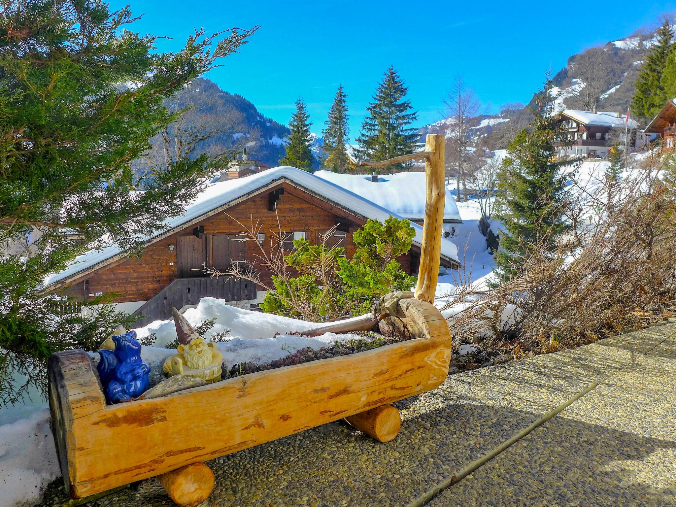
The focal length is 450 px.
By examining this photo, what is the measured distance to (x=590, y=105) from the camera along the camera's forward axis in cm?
5281

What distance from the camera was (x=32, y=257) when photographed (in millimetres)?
2342

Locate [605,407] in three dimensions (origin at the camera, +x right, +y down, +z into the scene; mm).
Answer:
(1933, 1112, 3223)

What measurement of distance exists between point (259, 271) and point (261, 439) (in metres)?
10.7

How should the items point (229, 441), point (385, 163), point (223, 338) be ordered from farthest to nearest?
1. point (223, 338)
2. point (385, 163)
3. point (229, 441)

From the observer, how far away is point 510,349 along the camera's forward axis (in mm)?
4594

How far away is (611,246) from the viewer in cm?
530

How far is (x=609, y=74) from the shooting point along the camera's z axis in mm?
79562

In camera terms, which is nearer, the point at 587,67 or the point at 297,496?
the point at 297,496

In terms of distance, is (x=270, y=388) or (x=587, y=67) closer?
(x=270, y=388)

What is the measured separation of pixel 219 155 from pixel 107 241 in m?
0.96

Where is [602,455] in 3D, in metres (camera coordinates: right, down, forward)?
(1.52, 1.16, 2.56)

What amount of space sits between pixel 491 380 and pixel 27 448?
3.18 m

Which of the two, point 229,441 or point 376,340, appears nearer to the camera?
point 229,441

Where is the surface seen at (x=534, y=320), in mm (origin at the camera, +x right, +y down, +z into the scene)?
(2153, 727, 4879)

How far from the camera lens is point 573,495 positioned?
2184 mm

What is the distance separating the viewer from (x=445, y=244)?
11578 mm

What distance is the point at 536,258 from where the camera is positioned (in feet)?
16.8

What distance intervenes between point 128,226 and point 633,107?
1906 inches

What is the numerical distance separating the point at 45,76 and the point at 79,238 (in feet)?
3.12

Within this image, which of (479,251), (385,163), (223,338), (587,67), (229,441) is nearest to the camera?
(229,441)

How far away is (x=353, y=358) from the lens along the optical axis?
90.4 inches

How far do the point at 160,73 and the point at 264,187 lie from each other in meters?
7.75
